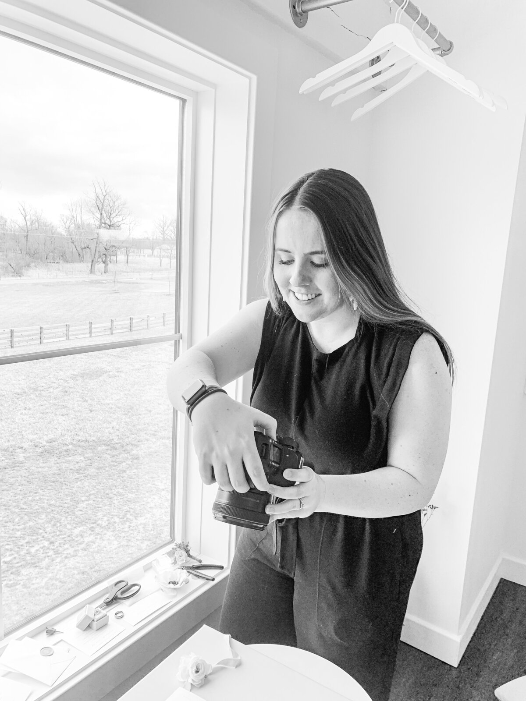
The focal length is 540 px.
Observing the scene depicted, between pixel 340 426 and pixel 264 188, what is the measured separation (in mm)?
751

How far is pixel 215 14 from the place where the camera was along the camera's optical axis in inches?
49.0

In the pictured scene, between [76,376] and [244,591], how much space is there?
674 millimetres

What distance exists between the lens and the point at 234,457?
0.83 metres

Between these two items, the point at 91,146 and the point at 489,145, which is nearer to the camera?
the point at 91,146

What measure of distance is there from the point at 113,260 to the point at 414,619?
1695 millimetres

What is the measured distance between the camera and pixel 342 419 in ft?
3.56

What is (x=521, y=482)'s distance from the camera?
2451 mm

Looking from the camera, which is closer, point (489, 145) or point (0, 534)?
point (0, 534)

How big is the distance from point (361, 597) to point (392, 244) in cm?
131

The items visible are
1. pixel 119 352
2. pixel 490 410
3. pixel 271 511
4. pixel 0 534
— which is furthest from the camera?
pixel 490 410

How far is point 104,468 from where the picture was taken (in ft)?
4.98

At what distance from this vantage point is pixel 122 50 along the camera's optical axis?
1260mm

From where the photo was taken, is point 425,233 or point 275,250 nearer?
point 275,250

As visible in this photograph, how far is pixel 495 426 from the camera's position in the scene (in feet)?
6.59

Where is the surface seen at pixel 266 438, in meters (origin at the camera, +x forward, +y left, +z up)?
(0.83, -0.01, -0.14)

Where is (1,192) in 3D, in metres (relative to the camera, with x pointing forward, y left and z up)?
(1.15, 0.56, 0.34)

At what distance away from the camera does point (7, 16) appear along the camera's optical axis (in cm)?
110

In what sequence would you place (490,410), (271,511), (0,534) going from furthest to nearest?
1. (490,410)
2. (0,534)
3. (271,511)

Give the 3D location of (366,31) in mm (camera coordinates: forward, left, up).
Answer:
(1757, -338, 1044)

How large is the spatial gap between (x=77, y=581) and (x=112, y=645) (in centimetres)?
21

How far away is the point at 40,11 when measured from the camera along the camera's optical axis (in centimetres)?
110

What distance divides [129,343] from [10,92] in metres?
0.66
